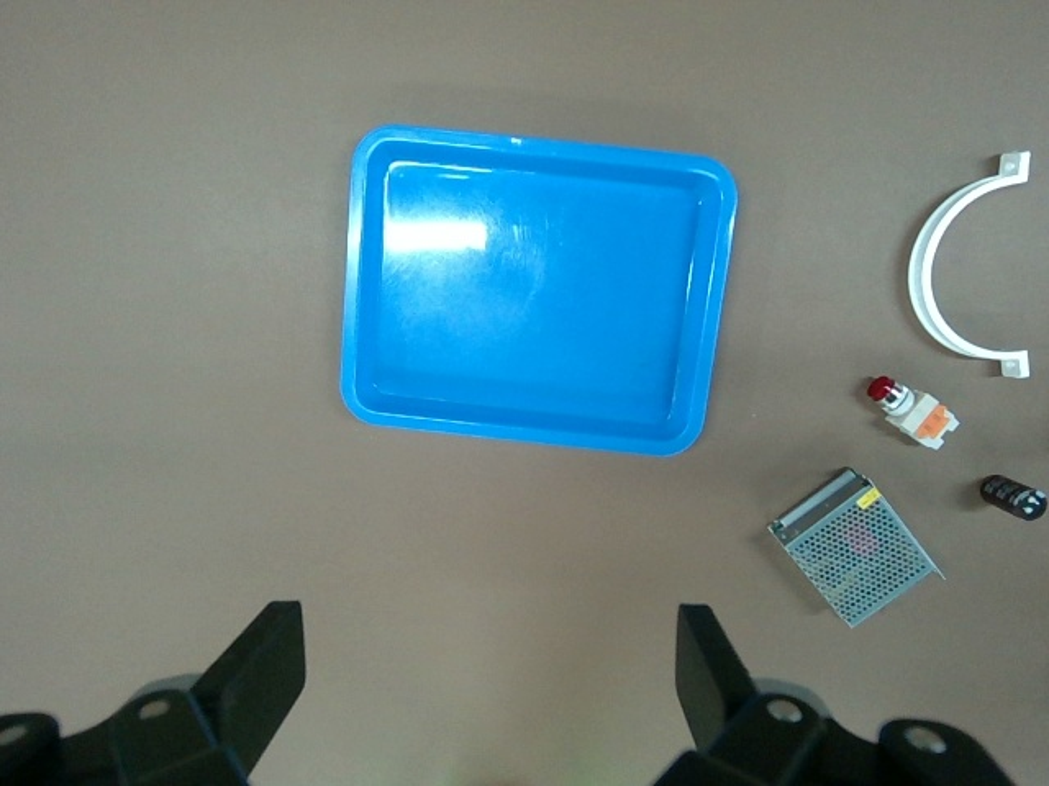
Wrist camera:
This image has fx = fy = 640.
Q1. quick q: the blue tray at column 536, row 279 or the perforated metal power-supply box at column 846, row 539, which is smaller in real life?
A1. The perforated metal power-supply box

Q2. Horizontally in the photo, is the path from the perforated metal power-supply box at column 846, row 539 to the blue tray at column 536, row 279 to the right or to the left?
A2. Left

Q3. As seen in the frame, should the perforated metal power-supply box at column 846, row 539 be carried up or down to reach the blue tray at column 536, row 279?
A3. Up

